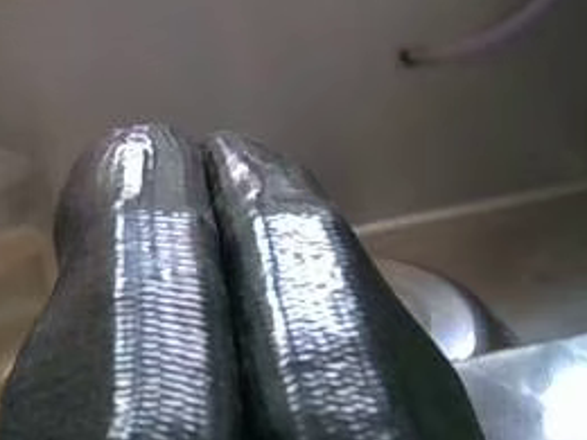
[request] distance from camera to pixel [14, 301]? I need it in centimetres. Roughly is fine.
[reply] Roughly 52 cm from the viewpoint.
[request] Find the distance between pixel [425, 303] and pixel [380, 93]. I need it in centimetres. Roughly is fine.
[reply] Around 15 cm.
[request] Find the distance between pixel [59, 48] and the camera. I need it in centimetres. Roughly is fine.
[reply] 53 cm.
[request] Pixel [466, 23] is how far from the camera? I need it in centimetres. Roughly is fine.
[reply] 59 cm from the camera.
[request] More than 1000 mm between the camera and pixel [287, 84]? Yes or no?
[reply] No.
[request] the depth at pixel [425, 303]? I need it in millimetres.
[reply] Its depth is about 535 mm.
